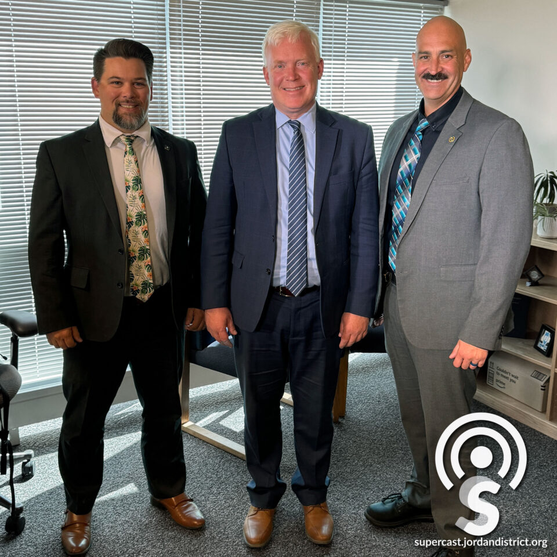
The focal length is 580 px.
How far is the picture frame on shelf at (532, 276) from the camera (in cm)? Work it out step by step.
Opposite edges: (526, 285), (543, 274)
True size ≈ 11.2 cm
Apparent size = √((543 - 526)² + (285 - 274)²) = 20 px
Distance = focal length · true size / apparent size = 580 · 11.2 / 20 = 324.8 cm
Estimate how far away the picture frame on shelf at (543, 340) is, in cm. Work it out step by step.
Opposite edges: (550, 326), (541, 353)
True size ≈ 15.4 cm
Apparent size = √((550 - 541)² + (353 - 326)²) = 28 px
Distance = focal length · true size / apparent size = 580 · 15.4 / 28 = 319.0 cm
